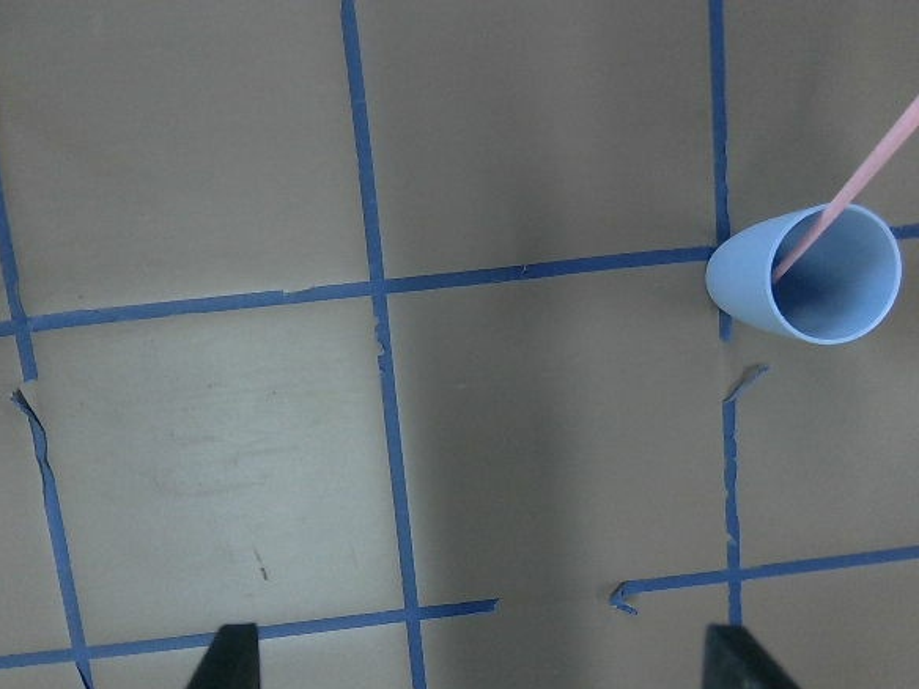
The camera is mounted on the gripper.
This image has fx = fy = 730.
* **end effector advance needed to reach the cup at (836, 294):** 0.31 m
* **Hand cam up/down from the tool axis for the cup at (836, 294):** up
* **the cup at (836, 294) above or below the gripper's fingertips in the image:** above
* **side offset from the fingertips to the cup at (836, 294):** 0.24 m to the right
